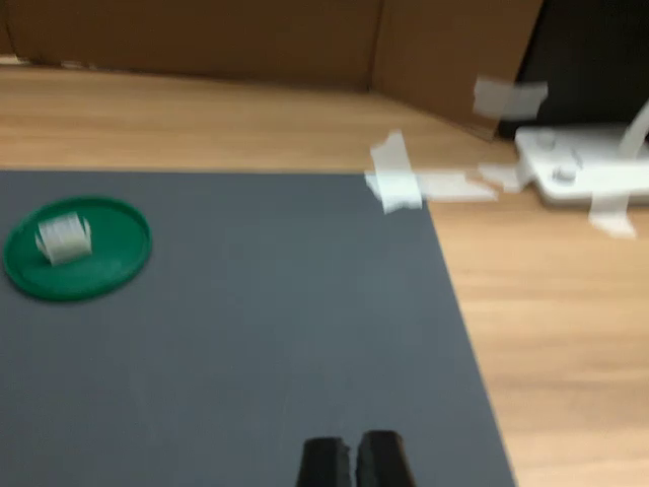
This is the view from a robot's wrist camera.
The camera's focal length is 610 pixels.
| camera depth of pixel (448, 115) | 54.6 centimeters |
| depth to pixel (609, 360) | 38.0 centimeters |
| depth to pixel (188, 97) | 54.1 centimeters |
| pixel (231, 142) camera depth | 50.0 centimeters |
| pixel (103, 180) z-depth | 45.2 centimeters |
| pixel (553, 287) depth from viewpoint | 42.0 centimeters |
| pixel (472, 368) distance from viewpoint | 36.5 centimeters |
